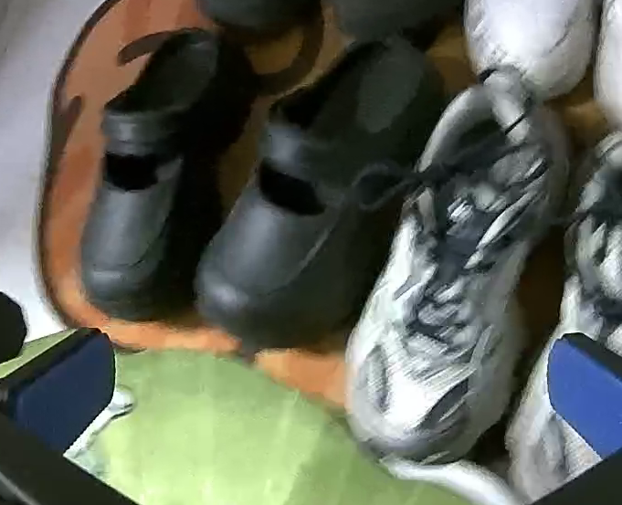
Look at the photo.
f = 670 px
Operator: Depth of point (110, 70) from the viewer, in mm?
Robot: 663
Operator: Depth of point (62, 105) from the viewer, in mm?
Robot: 673
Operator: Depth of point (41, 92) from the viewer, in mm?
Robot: 691
